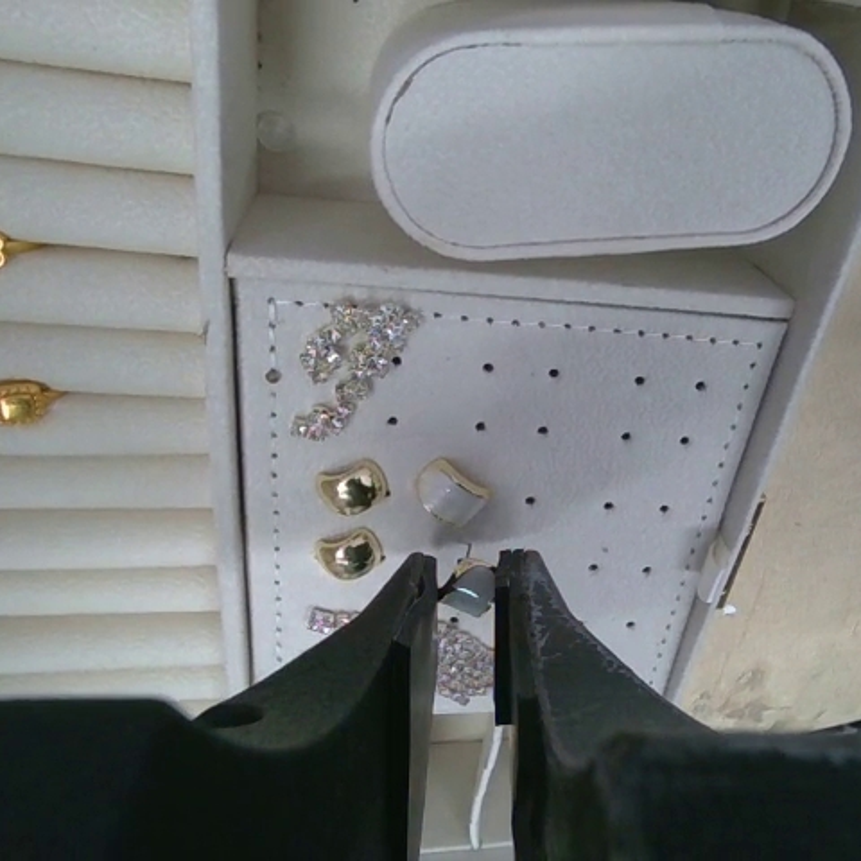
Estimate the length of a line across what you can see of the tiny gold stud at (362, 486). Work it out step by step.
Real size ≈ 1.2 cm
Edges: (324, 499), (384, 479)
Apparent size = √((384 - 324)² + (499 - 479)²) = 63 px
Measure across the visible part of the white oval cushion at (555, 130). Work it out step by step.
Real size ≈ 7.0 cm
Edges: (372, 130), (847, 130)
Apparent size = 847 - 372 = 475 px
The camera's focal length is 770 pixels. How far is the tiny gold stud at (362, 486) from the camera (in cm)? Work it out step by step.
Distance from the camera = focal length · real size / apparent size = 770 · 1.2 / 63 = 14.7 cm
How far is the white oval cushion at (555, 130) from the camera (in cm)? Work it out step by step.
Distance from the camera = focal length · real size / apparent size = 770 · 7.0 / 475 = 11.3 cm
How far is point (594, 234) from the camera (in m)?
0.118
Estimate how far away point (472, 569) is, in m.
0.153
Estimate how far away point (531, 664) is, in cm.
9.0
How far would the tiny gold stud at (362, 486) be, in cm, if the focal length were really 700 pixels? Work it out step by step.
Distance from the camera = focal length · real size / apparent size = 700 · 1.2 / 63 = 13.3 cm
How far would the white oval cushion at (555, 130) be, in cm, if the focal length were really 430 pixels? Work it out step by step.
Distance from the camera = focal length · real size / apparent size = 430 · 7.0 / 475 = 6.3 cm
